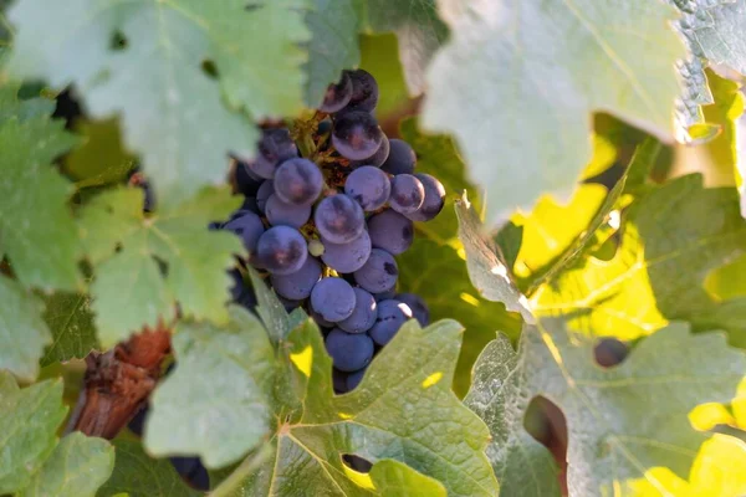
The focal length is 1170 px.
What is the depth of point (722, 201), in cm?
45.5
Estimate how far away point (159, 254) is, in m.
0.314
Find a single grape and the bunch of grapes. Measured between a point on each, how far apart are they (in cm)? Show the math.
Single grape: at (272, 152), depth ≈ 34.9 cm
Bunch of grapes: at (336, 224), depth ≈ 35.4 cm
Gap across the image ≈ 2.8 cm
Depth gap = 35.4 - 34.9 = 0.5 cm
Straight-line distance = √(gap across the image² + depth gap²) = √(2.8² + 0.5²) = 2.8 cm
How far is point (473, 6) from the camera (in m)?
0.312
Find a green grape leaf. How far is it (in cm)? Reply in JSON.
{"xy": [154, 247], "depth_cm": 31.4}
